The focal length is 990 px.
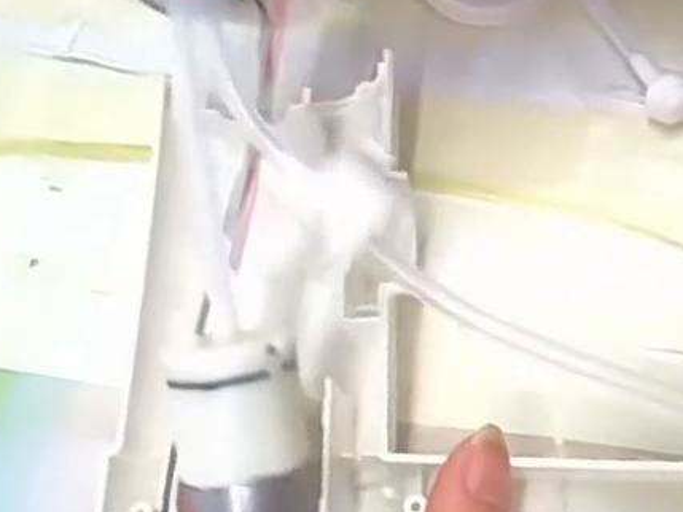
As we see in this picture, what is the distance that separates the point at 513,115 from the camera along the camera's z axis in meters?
0.276

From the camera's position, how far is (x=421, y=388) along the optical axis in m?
0.255

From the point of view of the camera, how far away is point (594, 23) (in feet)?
0.909

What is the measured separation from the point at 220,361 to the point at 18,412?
9.2 centimetres

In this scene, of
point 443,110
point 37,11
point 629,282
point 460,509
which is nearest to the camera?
point 460,509

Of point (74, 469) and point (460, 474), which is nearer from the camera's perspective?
point (460, 474)

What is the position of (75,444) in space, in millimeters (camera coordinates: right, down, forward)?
(-65, 47, 262)

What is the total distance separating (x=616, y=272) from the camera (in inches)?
9.97

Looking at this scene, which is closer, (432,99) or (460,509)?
(460,509)

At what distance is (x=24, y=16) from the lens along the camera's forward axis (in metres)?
0.323

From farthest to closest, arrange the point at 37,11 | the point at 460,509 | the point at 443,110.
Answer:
the point at 37,11 > the point at 443,110 > the point at 460,509

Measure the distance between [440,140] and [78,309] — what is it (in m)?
0.107

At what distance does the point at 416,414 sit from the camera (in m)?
0.251

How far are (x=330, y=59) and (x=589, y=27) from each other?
7.8 cm

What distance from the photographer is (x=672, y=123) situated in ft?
0.861

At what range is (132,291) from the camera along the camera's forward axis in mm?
276

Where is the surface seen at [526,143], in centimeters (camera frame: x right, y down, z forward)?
(5.1, -3.1, 27.2)

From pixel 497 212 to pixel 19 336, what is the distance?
5.14 inches

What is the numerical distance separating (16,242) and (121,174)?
0.034m

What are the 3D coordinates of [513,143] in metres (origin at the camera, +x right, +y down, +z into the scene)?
(0.048, -0.031, 0.273)

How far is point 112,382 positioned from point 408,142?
0.332ft

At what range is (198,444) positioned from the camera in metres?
0.207
